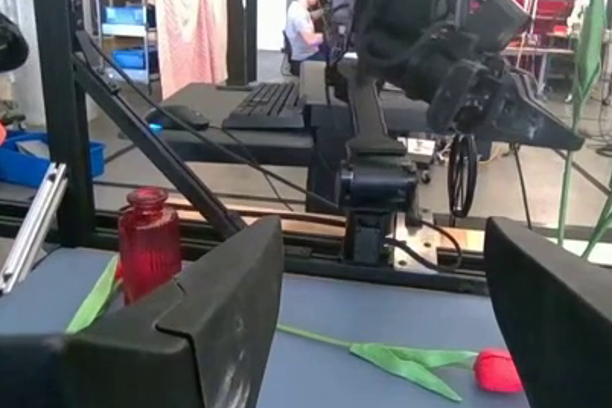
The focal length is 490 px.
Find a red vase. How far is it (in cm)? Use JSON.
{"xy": [148, 216], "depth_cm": 43.1}
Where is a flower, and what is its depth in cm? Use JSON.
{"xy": [497, 376], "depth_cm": 41.1}
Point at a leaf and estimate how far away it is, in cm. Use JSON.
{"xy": [399, 361], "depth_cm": 43.6}
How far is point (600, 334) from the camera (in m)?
0.066
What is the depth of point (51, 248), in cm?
59.9
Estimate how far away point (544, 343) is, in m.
0.080
